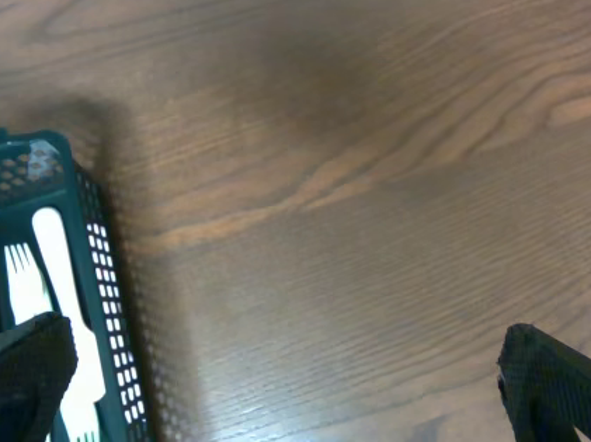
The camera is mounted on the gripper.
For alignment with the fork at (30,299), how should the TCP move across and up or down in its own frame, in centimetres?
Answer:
Left 20.4 cm; down 16.1 cm
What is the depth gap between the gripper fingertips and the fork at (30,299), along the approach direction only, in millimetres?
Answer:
Approx. 219 mm
